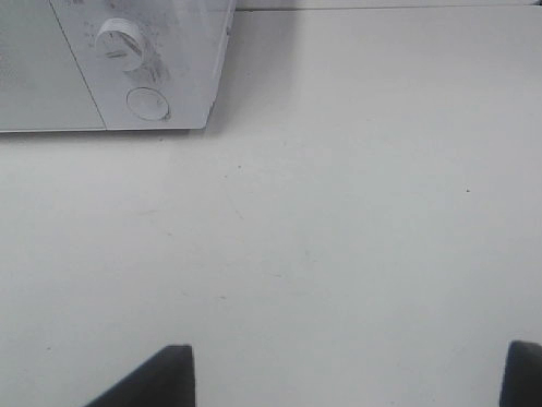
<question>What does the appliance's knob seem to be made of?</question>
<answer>Plastic, it seems.</answer>
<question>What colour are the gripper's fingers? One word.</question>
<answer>Black</answer>
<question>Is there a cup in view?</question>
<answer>No, there is no cup in view.</answer>
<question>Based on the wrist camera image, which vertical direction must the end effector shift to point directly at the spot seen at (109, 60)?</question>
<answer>up</answer>
